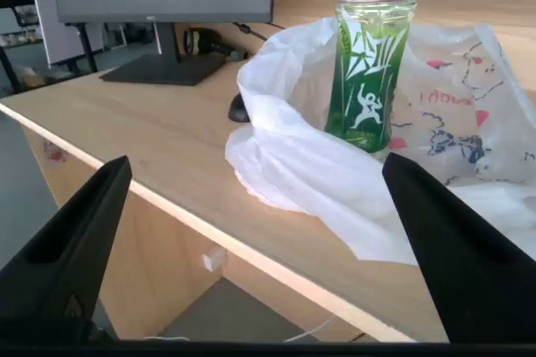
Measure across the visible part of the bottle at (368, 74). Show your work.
Real size ≈ 5.7 cm
Edges: (335, 68), (396, 80)
Size in the image = √((396 - 335)² + (80 - 68)²) = 62 px
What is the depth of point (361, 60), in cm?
29.1
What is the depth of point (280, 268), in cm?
28.9
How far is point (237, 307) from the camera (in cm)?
127.0
